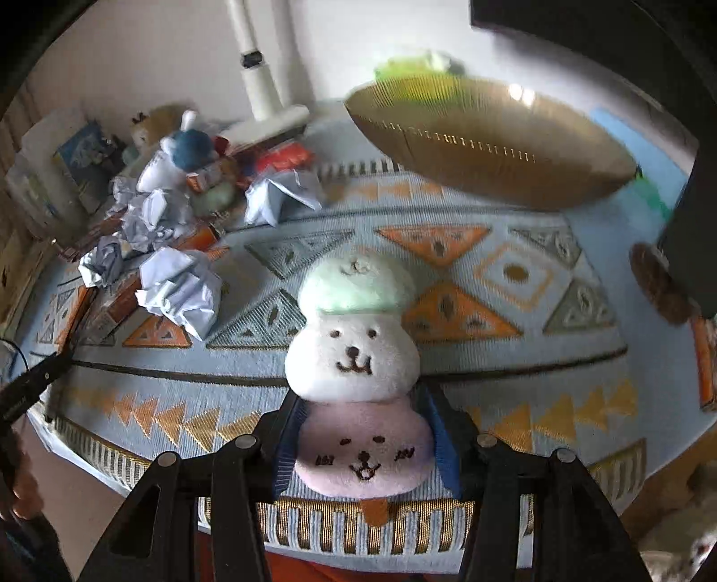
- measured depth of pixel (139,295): 12.5 cm.
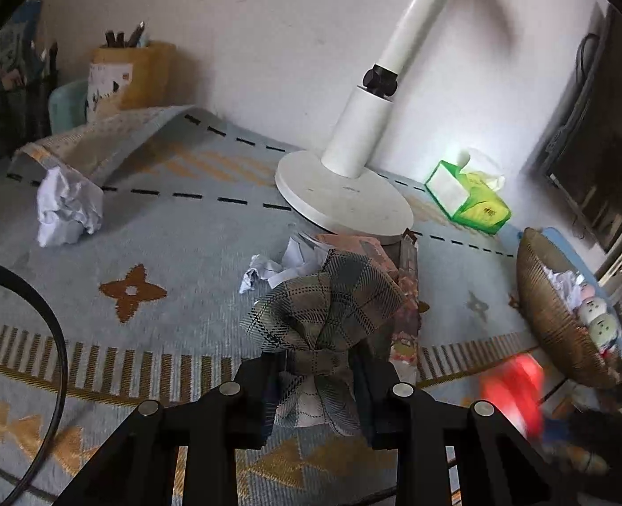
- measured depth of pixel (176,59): 22.4 cm.
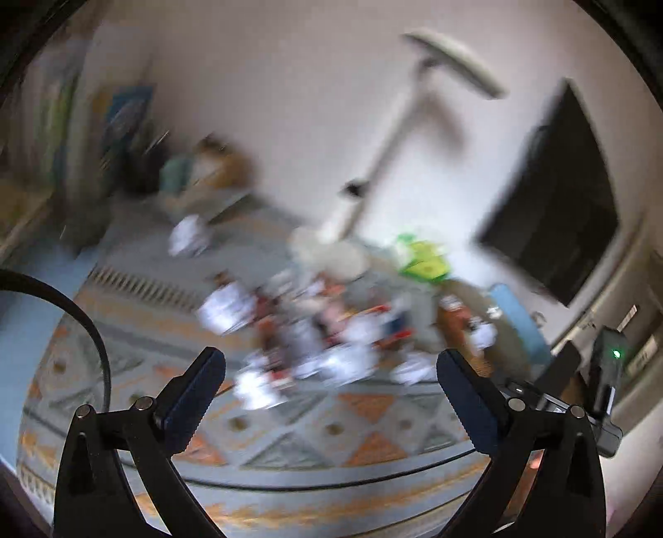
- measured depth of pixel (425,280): 58.0 cm.
